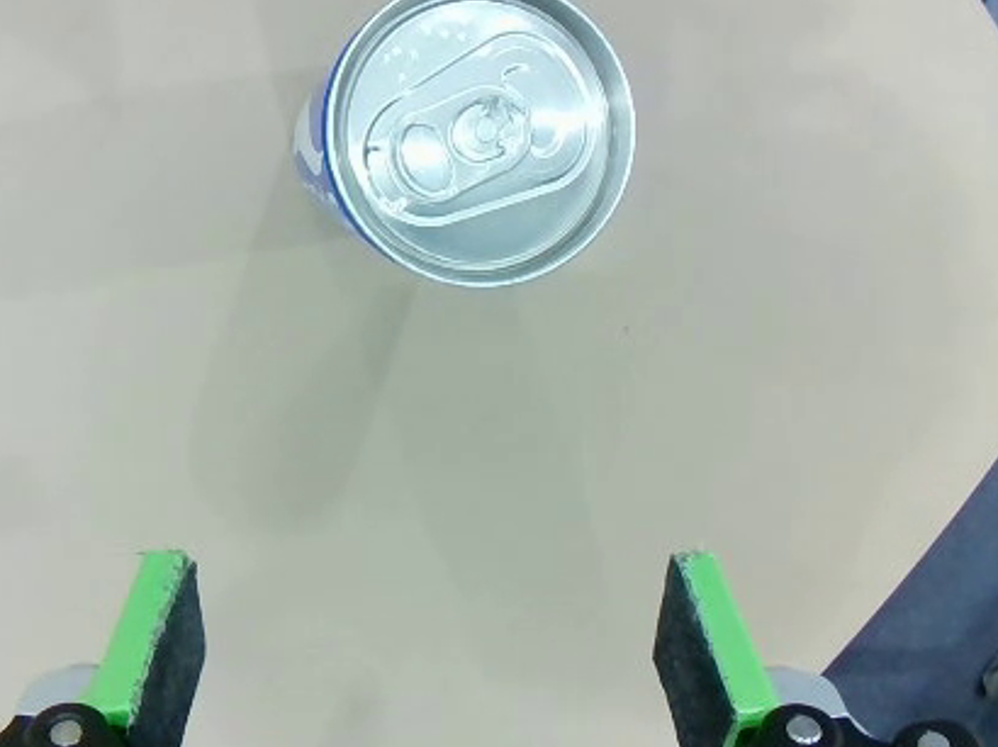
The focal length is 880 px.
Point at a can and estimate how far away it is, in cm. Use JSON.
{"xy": [466, 137], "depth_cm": 13.9}
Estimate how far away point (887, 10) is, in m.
0.288
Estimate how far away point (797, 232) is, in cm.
30.0
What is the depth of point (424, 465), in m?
0.290
